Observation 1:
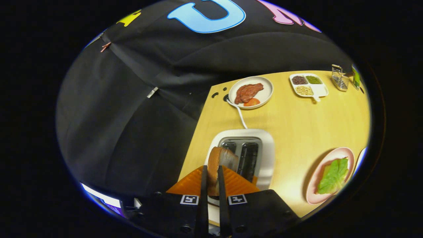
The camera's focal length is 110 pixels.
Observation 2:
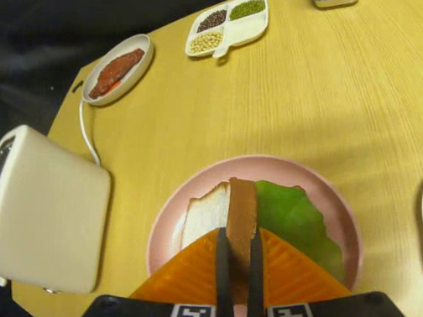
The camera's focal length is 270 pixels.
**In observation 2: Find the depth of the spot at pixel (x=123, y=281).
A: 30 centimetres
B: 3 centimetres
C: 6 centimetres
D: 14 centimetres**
A

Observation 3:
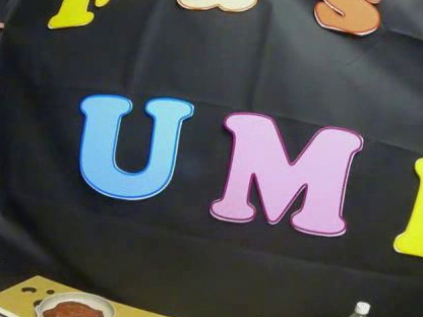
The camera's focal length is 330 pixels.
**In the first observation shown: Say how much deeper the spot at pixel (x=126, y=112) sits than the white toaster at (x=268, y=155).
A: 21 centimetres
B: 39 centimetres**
B

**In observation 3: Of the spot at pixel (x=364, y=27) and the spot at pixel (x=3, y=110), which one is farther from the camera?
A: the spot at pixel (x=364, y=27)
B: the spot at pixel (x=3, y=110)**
B

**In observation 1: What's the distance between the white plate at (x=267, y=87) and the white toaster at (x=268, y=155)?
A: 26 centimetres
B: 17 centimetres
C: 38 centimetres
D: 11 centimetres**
C

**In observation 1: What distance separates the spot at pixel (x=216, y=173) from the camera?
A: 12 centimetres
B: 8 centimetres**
A

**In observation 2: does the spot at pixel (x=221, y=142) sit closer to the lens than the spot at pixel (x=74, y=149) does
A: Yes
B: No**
A

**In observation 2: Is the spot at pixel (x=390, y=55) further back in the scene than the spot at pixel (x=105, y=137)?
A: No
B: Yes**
A

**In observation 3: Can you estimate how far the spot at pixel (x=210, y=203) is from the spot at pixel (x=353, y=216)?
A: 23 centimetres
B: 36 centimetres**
B

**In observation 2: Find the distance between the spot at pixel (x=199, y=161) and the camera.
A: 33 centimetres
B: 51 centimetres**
A

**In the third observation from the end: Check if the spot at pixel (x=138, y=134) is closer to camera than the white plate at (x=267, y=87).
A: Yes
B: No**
B

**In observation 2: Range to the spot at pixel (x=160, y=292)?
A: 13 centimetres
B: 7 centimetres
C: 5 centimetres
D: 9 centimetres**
D

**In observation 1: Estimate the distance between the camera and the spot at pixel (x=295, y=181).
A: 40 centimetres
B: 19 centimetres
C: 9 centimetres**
B

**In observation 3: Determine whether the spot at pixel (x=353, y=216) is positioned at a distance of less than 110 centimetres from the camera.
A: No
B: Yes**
B

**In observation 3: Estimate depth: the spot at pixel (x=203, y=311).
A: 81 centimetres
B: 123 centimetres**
A

